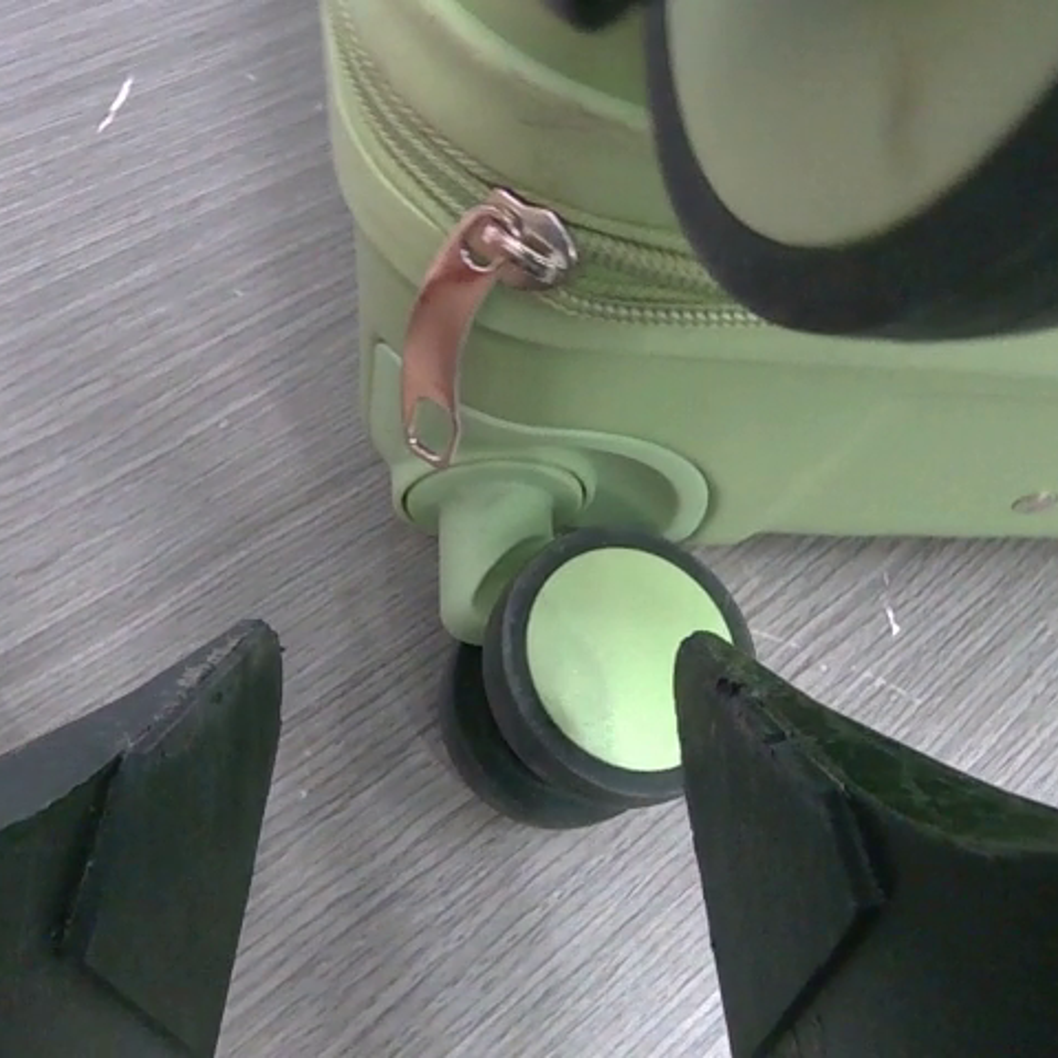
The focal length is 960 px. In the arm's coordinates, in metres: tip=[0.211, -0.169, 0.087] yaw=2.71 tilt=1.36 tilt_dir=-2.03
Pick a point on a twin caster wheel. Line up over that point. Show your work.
Twin caster wheel: pixel (558, 737)
Spot straight below the gripper: (474, 649)
Gap right in the image: about 0.019 m
Gap up in the image: about -0.006 m
Image right, in the arm's axes = (cos(yaw), sin(yaw)) = (cos(2.71), sin(2.71)) = (-0.908, 0.418)
Image up, in the arm's axes = (-sin(yaw), cos(yaw)) = (-0.418, -0.908)
Move = gap right * image right + gap up * image up = 0.019 * (-0.908, 0.418) + (-0.006) * (-0.418, -0.908) = (-0.015, 0.013) m
New position = tip + move = (0.211, -0.169) + (-0.015, 0.013) = (0.196, -0.156) m
Length of the move = sqrt((-0.015)^2 + 0.013^2) = 0.01985 m
Lined up already (within 0.02 m)? 0.01985 < 0.02, so yes
